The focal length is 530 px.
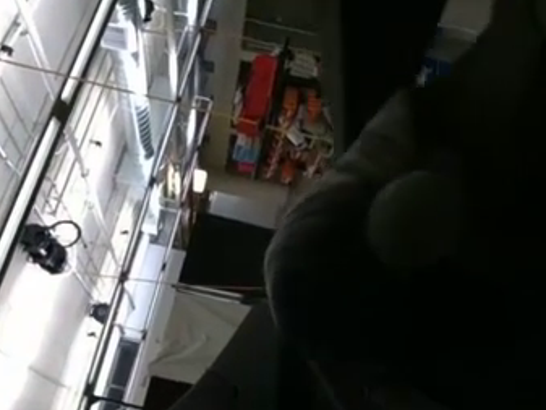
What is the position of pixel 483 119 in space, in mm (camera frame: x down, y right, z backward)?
(-15, 36, -95)

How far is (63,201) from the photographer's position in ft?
15.077

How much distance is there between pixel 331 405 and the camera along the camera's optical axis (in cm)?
6.9

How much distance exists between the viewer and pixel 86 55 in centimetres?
322.6

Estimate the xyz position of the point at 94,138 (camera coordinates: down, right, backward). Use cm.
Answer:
(-64.0, -172.9, -500.9)

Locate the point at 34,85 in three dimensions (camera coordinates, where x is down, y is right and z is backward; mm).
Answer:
(-944, -1879, -4061)

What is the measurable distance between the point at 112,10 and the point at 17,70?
91.8cm

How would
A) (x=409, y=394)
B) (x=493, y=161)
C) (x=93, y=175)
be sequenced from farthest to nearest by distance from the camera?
(x=93, y=175), (x=493, y=161), (x=409, y=394)

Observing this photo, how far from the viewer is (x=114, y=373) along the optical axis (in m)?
4.660

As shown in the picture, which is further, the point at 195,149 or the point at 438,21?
the point at 195,149

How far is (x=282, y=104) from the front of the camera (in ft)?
9.974

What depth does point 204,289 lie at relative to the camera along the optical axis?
201.35 inches

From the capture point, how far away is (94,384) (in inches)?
181.32

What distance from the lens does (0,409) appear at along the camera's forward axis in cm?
383.0

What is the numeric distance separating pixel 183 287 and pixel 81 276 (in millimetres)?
999

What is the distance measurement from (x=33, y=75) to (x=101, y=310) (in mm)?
2288

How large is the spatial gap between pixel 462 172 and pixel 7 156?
14.234 ft

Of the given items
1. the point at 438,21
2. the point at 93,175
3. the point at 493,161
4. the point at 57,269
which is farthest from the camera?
the point at 93,175

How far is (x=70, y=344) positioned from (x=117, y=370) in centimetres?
58.7

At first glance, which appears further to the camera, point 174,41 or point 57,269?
point 174,41

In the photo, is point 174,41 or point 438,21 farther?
point 174,41

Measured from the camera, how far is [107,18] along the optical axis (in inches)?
136.10

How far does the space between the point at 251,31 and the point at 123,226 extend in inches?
92.59
